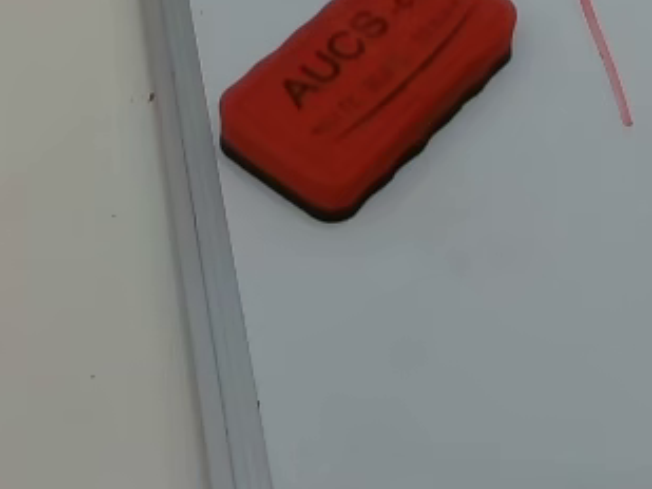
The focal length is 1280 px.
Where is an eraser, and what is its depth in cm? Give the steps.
Position in the image: (374, 74)
Endpoints: (312, 20), (426, 138)
Size in the image = √((426 − 312)² + (138 − 20)²) = 164 px
True size ≈ 5.8 cm
Distance = focal length × true size / size in the image = 1280 × 5.8 / 164 = 45.3 cm
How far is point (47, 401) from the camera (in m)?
0.380
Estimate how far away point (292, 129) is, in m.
0.421
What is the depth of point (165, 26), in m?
0.478
